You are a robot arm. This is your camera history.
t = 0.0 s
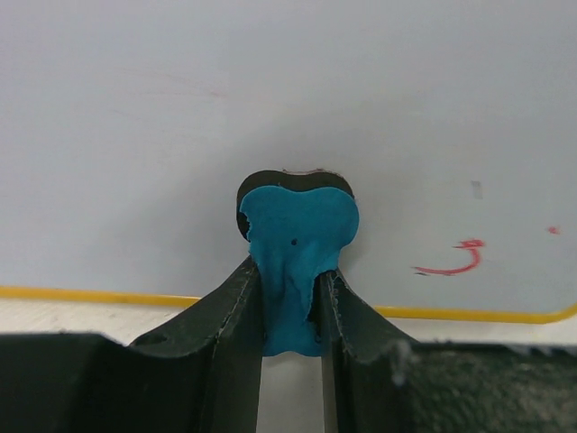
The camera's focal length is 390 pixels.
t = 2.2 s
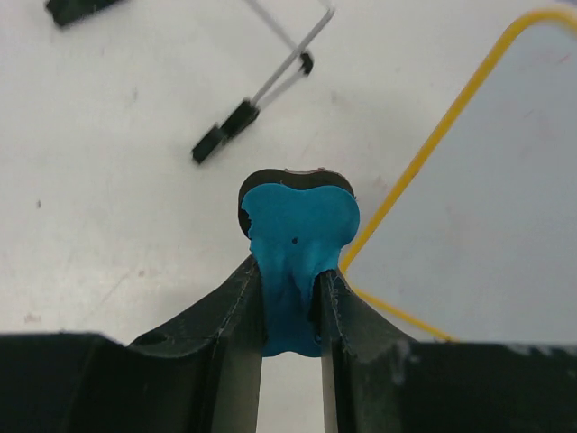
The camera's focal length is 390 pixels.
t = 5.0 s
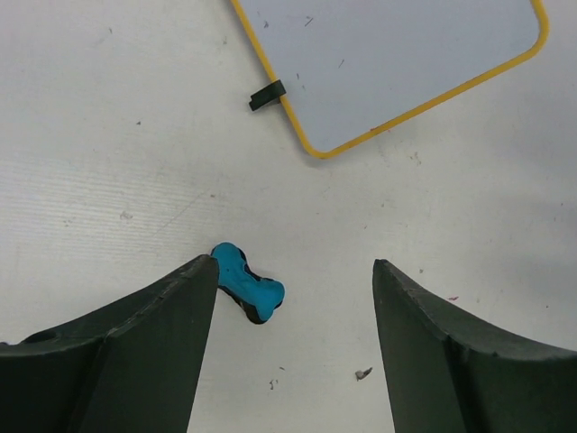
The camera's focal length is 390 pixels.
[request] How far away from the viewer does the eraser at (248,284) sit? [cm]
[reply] 32.1cm
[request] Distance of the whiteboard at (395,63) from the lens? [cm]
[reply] 31.6cm
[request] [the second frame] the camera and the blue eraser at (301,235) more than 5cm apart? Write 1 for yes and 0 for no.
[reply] 1
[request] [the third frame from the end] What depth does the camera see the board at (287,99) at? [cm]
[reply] 12.3cm
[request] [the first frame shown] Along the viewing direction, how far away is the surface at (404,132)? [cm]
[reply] 12.7cm
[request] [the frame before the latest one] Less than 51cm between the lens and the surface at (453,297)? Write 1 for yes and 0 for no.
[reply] 1
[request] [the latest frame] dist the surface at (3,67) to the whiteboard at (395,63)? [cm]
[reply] 30.0cm
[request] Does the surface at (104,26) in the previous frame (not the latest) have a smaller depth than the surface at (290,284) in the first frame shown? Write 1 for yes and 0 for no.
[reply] 0
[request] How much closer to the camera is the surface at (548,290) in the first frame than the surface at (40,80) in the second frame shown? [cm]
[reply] 14.5cm
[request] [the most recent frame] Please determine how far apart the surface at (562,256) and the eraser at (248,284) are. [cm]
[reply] 46.9cm
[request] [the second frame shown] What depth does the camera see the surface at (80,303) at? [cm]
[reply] 27.5cm
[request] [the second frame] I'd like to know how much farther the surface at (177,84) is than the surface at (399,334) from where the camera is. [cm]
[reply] 26.8cm
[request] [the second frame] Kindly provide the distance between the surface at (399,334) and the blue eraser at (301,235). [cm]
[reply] 5.1cm
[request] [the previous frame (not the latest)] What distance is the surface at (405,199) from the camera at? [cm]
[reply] 25.8cm
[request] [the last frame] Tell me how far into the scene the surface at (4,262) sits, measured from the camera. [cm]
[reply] 28.4cm
